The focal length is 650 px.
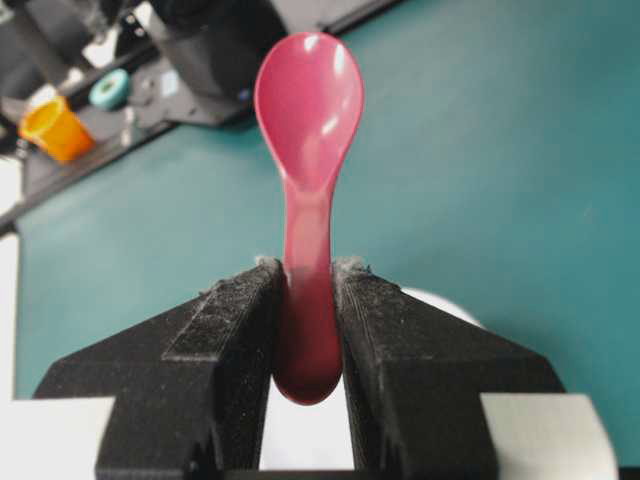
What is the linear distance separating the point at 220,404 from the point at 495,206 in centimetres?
41.5

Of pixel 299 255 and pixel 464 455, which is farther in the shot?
pixel 299 255

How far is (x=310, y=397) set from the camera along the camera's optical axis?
144 millimetres

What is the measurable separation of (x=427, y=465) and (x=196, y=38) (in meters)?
0.591

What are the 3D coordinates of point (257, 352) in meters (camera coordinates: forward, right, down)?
(0.128, -0.012, 0.020)

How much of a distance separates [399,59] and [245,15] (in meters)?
0.152

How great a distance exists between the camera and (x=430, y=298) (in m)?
0.461

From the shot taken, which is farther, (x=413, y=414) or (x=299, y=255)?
(x=299, y=255)

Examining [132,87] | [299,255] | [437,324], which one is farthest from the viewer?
[132,87]

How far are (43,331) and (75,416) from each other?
588mm

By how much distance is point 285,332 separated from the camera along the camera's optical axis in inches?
5.89

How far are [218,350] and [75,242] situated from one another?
0.618 m

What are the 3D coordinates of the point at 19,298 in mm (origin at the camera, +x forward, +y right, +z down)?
(656, -299, 49)

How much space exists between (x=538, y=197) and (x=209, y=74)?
34.2 centimetres

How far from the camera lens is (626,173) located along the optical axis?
45.3cm

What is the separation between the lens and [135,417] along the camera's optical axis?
2.99 inches

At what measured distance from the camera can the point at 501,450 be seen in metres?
0.076

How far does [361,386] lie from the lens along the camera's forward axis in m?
0.119

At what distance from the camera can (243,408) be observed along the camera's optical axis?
0.117 metres

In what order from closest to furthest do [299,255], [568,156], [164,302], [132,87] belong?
[299,255] < [568,156] < [164,302] < [132,87]

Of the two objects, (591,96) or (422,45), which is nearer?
(591,96)

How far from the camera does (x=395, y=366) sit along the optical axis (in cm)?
8.7

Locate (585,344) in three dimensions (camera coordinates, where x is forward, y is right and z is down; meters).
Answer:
(0.399, 0.165, 0.058)
